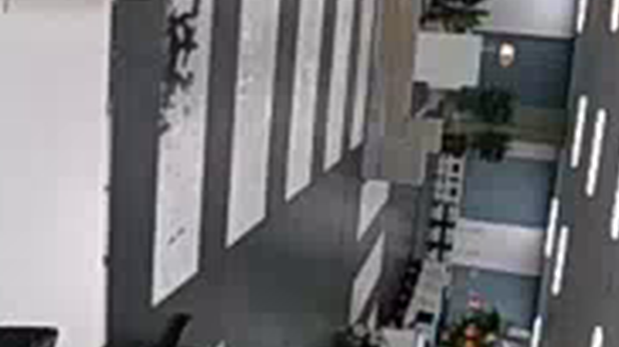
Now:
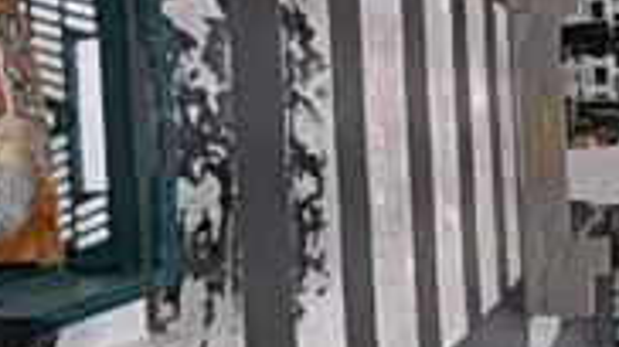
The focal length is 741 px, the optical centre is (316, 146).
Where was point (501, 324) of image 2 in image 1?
[339, 182]
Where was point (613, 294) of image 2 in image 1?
[435, 177]
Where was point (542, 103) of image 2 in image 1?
out of view
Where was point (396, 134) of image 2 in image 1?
out of view
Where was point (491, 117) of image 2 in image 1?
out of view
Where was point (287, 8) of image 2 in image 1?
out of view
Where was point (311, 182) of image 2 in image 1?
out of view
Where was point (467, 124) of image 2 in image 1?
out of view
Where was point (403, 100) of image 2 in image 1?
out of view
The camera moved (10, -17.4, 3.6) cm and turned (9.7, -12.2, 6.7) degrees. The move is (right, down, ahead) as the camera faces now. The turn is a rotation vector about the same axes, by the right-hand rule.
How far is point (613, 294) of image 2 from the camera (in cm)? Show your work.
In image 1: (435, 177)
Lens distortion: small
Without the rotation = (435, 177) rotated by (-9.7, 12.2, -6.7) degrees = (621, 286)
Shift in x = 621 − 613 = 8 px, too small to triangulate
Estimated depth ≈ 1363.1 cm
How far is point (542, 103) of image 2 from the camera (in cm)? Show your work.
In image 1: out of view, so can't triangulate
Estimated depth ≈ 702.5 cm
